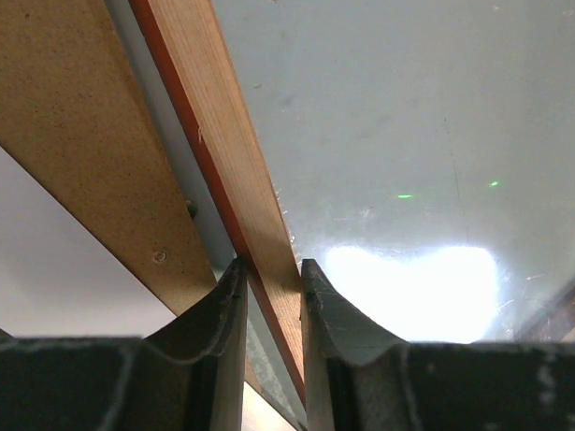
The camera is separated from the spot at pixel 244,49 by 0.122 metres.
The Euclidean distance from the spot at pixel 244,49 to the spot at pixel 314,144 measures 0.043 metres.
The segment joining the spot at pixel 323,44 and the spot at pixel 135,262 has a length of 0.094 metres.
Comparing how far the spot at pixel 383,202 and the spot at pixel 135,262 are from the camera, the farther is the spot at pixel 383,202.
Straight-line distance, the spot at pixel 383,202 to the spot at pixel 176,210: 0.096 metres.
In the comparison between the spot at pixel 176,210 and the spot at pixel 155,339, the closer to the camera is the spot at pixel 155,339.
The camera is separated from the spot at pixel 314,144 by 0.149 metres.
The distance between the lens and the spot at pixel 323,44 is 0.136 metres.
